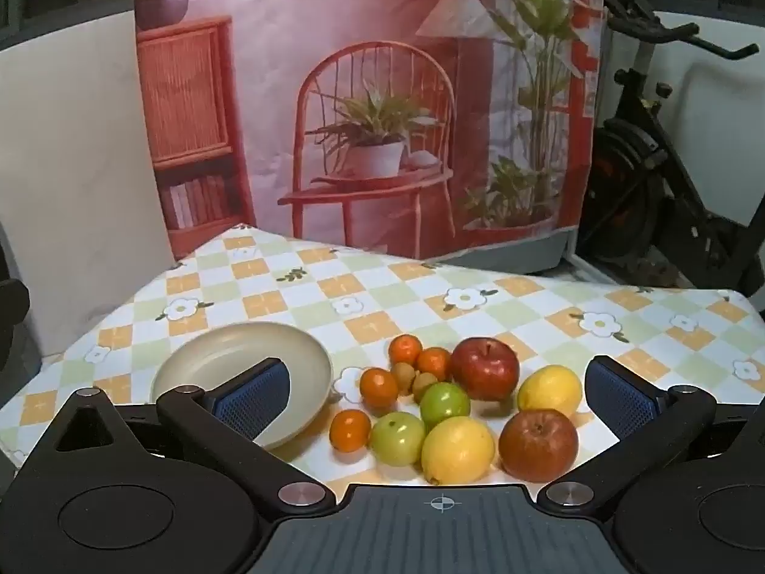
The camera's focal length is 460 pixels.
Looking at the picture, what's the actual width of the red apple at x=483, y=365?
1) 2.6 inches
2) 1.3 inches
1
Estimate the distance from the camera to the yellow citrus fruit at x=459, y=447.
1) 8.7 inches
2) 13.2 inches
2
